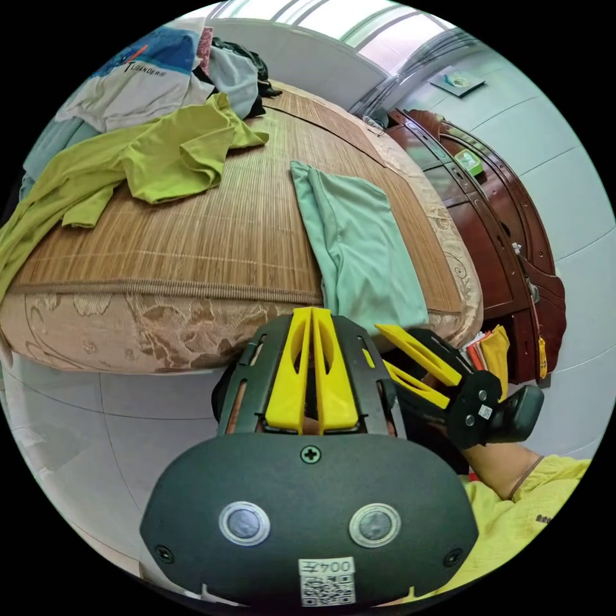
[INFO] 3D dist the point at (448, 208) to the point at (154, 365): 244.5 cm
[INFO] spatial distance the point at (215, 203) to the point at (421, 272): 95.4 cm
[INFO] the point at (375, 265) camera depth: 58.6 cm
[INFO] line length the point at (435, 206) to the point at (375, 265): 155.1 cm
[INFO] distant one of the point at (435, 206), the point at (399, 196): The point at (435, 206)
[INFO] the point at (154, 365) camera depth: 32.7 cm
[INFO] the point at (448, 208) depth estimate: 138.3 cm
